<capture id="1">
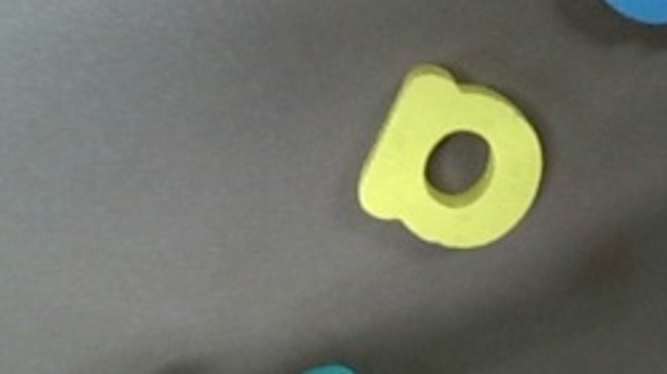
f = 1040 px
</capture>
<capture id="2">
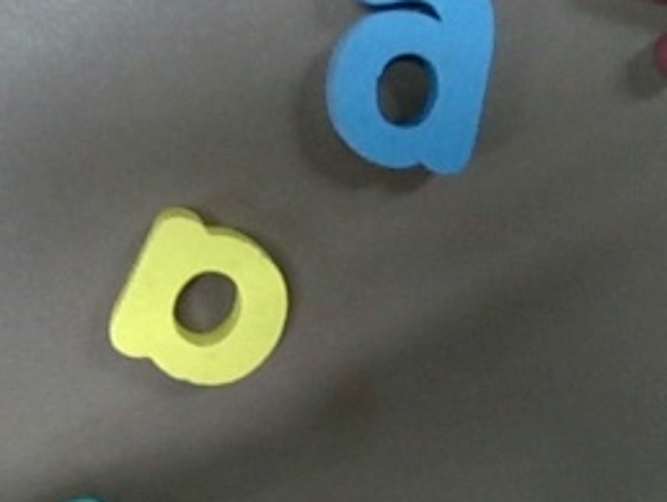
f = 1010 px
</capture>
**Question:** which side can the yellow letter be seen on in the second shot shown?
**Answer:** Left

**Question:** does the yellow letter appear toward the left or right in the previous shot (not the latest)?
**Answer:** Right

